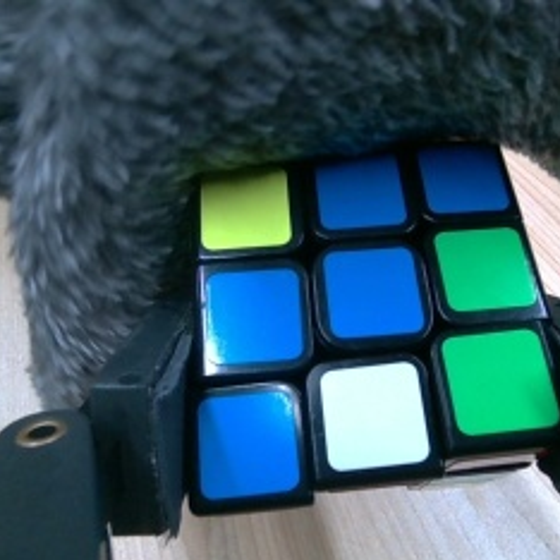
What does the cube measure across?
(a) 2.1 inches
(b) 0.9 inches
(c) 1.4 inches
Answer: (a)
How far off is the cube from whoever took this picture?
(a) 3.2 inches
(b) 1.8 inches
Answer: (a)
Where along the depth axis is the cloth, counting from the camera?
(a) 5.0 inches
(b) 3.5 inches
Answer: (b)
